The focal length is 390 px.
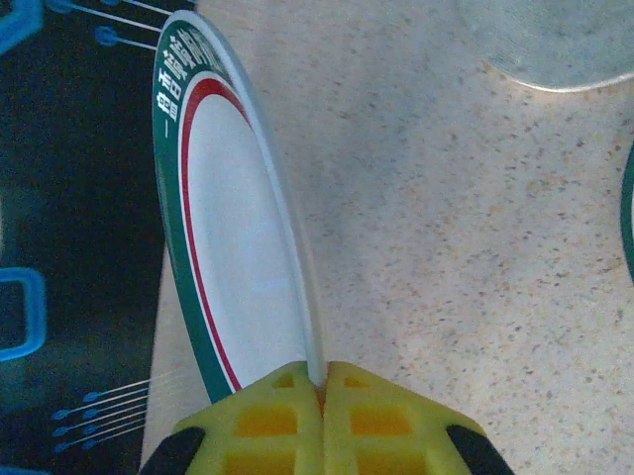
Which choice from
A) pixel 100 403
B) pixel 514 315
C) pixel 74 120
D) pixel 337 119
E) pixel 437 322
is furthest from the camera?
pixel 100 403

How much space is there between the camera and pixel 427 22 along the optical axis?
21.9 centimetres

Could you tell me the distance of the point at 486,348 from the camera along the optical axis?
211 mm

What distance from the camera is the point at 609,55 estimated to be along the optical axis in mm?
154

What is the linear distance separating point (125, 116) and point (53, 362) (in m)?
0.344

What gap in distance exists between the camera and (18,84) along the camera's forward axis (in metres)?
0.354

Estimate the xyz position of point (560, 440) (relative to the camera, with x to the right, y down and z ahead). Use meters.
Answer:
(0.118, 0.098, 0.187)

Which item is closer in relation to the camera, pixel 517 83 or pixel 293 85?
pixel 517 83

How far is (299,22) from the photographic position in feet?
0.971

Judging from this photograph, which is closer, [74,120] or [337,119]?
[337,119]

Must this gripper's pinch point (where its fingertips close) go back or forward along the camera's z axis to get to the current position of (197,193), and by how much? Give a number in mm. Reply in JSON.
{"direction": "forward", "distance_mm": 100}

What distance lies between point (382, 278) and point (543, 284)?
98 mm

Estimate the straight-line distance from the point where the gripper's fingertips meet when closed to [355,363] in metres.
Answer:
0.202

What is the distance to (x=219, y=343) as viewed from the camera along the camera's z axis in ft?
0.686

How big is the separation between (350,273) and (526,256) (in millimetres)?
121

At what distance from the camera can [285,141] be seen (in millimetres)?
321

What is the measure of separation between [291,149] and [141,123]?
223mm

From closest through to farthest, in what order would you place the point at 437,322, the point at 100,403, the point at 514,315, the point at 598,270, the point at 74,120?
1. the point at 598,270
2. the point at 514,315
3. the point at 437,322
4. the point at 74,120
5. the point at 100,403

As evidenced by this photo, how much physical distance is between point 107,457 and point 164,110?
2.341ft

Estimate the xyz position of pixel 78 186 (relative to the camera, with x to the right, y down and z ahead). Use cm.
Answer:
(-26.6, -6.1, 42.7)

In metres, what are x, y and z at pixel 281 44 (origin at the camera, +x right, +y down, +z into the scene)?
(-0.030, -0.161, 0.314)

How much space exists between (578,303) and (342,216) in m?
0.154

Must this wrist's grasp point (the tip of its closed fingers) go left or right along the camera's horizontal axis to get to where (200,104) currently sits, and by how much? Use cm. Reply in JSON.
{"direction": "left", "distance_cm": 4.9}

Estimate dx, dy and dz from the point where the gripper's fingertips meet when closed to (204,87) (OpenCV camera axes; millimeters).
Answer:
(-45, -93, 53)

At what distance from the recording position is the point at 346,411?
6.9 cm

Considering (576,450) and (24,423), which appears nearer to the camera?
(576,450)

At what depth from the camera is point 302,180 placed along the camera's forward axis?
0.309 meters
